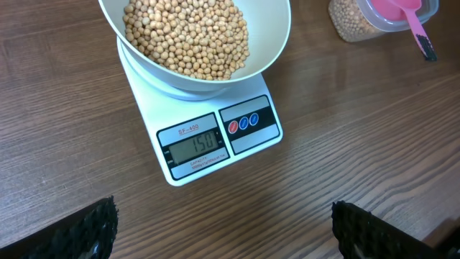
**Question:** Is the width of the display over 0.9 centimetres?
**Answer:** yes

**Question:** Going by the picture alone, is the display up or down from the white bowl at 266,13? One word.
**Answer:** down

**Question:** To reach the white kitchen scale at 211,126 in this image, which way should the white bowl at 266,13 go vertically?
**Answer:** down

